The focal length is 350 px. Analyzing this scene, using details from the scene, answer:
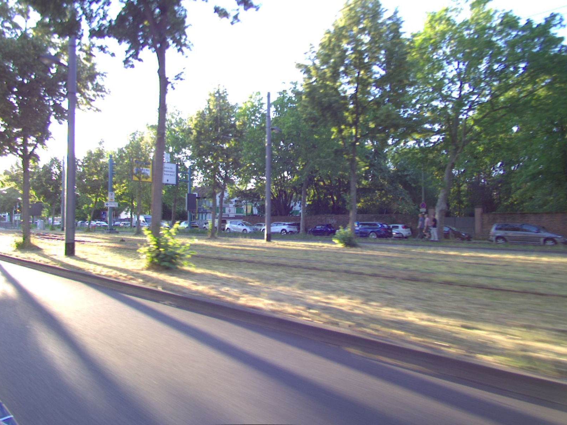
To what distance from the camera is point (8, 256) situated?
11.9 metres

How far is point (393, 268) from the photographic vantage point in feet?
32.9

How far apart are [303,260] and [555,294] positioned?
669cm

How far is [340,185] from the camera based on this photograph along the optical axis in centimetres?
4790

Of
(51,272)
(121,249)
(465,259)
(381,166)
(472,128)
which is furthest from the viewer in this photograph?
(381,166)

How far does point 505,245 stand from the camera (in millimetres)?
21271

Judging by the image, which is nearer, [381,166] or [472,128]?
[472,128]

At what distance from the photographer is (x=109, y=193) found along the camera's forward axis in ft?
106

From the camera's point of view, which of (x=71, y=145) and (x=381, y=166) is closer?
(x=71, y=145)

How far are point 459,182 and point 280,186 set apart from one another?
3121 centimetres

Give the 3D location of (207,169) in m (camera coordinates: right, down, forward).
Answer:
(-4.74, -2.63, 21.78)

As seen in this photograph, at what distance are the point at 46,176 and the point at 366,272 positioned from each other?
42937 mm

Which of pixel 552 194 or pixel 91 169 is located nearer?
pixel 91 169

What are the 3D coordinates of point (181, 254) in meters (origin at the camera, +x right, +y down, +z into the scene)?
(-2.57, 1.01, 8.73)

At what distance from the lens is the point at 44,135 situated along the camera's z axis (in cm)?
1573

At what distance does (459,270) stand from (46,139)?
17209 millimetres

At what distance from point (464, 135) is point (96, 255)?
24981 mm

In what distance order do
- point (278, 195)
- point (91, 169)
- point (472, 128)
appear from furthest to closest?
1. point (278, 195)
2. point (91, 169)
3. point (472, 128)

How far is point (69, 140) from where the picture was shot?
11866 mm

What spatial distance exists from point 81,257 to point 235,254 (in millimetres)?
5478

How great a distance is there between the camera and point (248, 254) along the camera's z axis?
13839mm

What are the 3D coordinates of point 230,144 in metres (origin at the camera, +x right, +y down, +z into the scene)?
(-3.64, -4.56, 24.08)

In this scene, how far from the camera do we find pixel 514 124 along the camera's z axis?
32.1m
